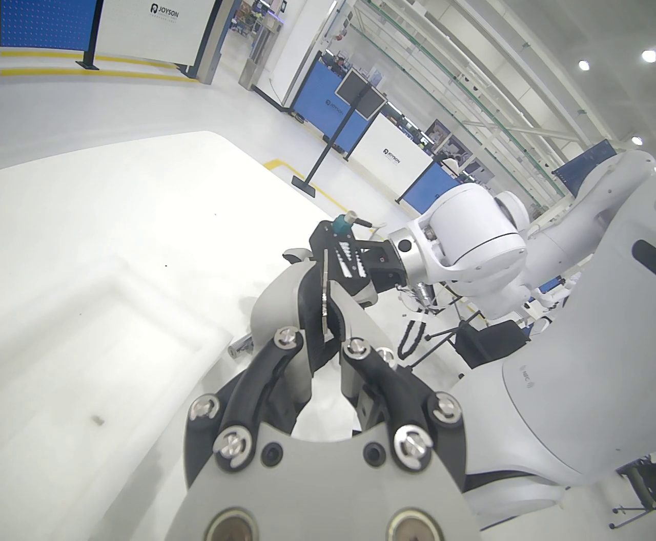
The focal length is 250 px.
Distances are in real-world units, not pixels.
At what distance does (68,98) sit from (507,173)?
6.923 metres

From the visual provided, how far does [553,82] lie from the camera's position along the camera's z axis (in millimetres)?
3208

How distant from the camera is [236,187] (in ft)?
1.886

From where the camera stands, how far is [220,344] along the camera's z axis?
266 mm

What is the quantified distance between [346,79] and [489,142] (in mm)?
4545

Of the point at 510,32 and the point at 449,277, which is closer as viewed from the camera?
the point at 449,277

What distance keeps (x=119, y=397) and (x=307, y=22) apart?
461.6 centimetres

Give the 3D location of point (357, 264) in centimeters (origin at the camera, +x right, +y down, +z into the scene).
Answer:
(3.0, -1.4, 21.5)

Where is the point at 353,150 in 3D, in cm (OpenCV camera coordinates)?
(52.1, -219.4, 407.4)

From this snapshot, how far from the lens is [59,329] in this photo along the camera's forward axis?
0.688 ft

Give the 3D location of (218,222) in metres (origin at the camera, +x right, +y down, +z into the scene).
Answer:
(-0.200, -0.112, 0.462)

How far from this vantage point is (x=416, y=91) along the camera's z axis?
4.781m

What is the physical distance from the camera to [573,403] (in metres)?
0.289

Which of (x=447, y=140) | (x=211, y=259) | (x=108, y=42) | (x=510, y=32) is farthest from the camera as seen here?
(x=447, y=140)

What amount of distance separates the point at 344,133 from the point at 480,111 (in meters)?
3.180

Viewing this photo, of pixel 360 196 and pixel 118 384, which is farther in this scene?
pixel 360 196

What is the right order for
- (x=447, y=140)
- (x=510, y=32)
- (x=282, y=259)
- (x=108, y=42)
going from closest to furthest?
(x=282, y=259), (x=108, y=42), (x=510, y=32), (x=447, y=140)

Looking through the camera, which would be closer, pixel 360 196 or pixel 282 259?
pixel 282 259

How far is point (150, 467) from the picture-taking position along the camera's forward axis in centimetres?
20.3

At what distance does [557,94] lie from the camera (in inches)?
128.51

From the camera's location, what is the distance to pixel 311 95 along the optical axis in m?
3.741

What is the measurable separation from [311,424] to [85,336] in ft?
0.887

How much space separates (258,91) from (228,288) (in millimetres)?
4522
